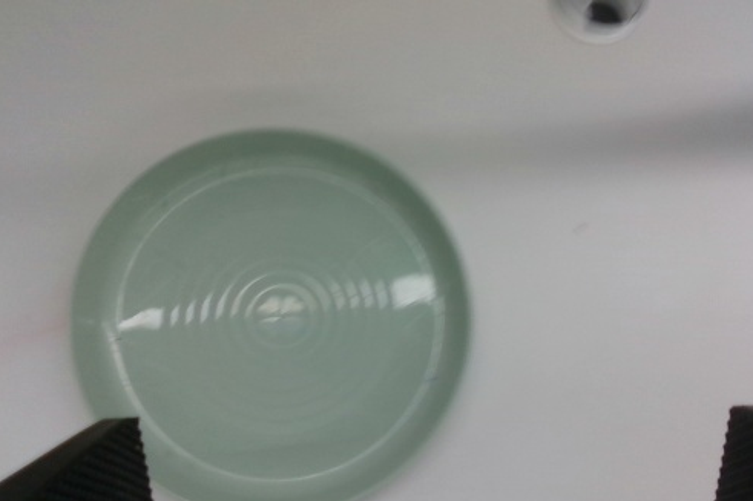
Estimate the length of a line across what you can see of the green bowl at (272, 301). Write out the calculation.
True size: about 18.7 cm
Edge pixels: (143, 174), (401, 466)
Size in the image = sqrt((401 - 143)^2 + (466 - 174)^2) = 390 px
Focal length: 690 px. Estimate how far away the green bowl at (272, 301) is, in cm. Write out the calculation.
Depth = focal length * true size / size in the image = 690 * 18.7 / 390 = 33.1 cm
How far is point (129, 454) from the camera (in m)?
0.107
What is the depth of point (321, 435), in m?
0.326
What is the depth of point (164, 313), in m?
0.330
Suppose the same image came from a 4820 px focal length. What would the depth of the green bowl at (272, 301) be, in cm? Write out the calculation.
Depth = focal length * true size / size in the image = 4820 * 18.7 / 390 = 231.1 cm
